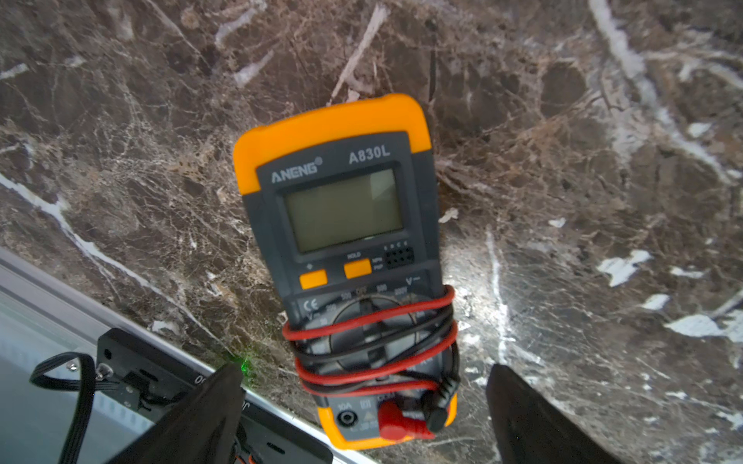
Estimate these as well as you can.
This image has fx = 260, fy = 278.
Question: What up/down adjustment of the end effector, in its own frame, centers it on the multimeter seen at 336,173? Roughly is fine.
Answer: 6 centimetres up.

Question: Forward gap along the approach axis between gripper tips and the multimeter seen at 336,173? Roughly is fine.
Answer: 3 centimetres.

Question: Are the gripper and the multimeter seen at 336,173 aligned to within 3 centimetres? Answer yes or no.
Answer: No.

